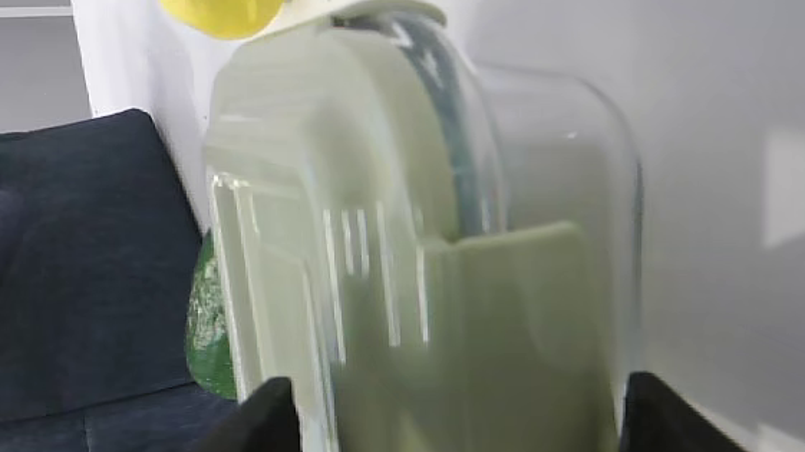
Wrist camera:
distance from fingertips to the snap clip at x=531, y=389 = 2.9 centimetres
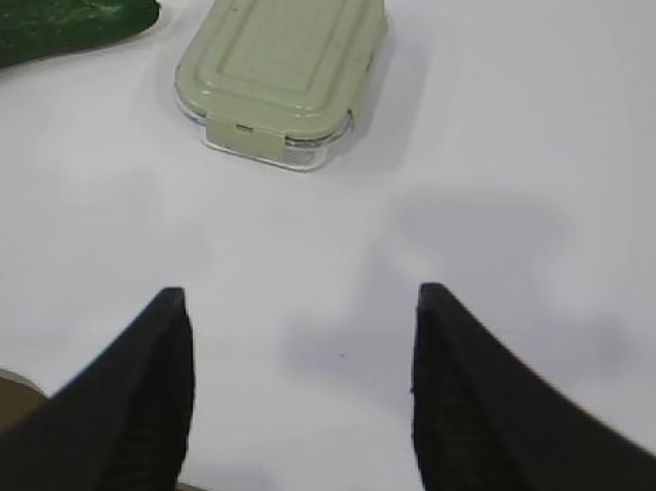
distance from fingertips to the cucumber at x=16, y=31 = 37.7 centimetres
